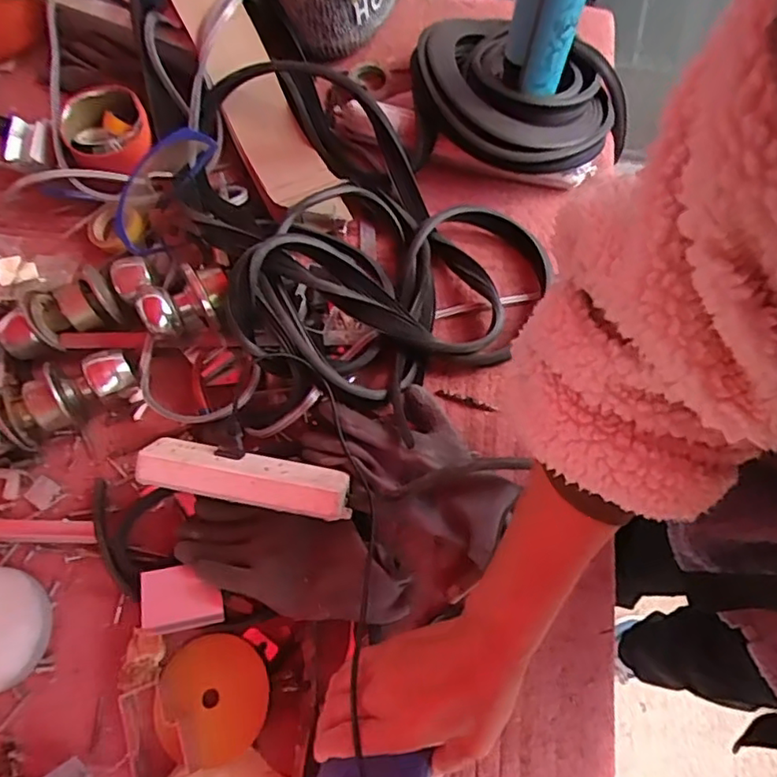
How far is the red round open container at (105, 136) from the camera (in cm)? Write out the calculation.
Edges: (59, 129), (151, 129)
Actual size ≈ 10.6 cm
Size in the image = 151 − 59 = 92 px
Focal length ≈ 610 px
Distance = focal length × actual size / size in the image = 610 × 10.6 / 92 = 70.3 cm
